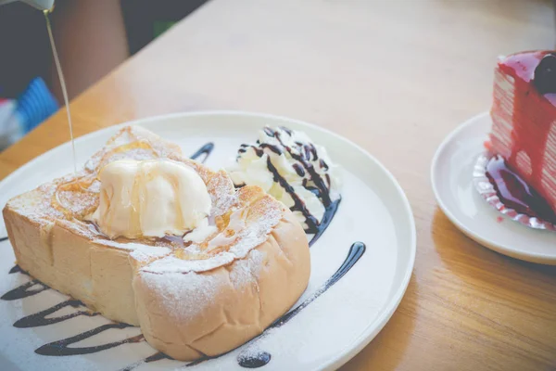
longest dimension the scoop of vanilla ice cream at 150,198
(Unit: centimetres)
5.3 centimeters.

